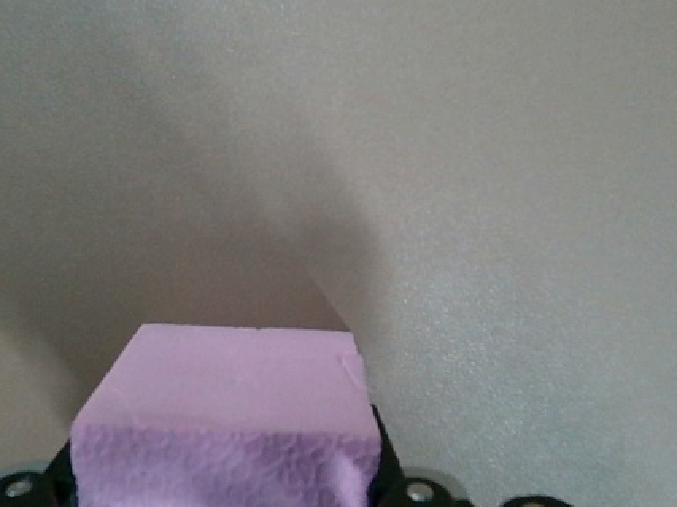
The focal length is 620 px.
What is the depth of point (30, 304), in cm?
17.6
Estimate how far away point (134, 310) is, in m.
0.18
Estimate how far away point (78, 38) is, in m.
0.17
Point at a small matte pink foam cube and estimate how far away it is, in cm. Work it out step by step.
Pixel: (226, 442)
Edges: (72, 458), (379, 458)
Apparent span = 379 - 72 = 307 px
True span ~ 5.8 cm
Depth = focal length * true span / apparent span = 620 * 5.8 / 307 = 11.7 cm
